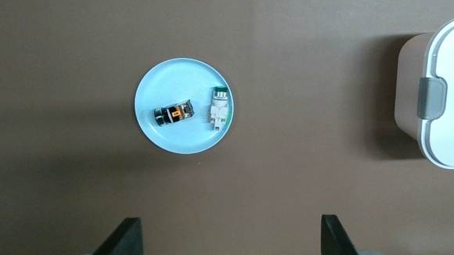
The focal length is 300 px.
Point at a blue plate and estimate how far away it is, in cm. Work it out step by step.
Position in the image: (178, 142)
Endpoints: (134, 105), (233, 105)
Apparent size = 233 - 134 = 99 px
Actual size ≈ 18.8 cm
Distance from the camera = focal length · actual size / apparent size = 300 · 18.8 / 99 = 57.0 cm
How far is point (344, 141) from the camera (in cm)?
62.3
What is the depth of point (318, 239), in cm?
66.6
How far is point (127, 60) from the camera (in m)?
0.567
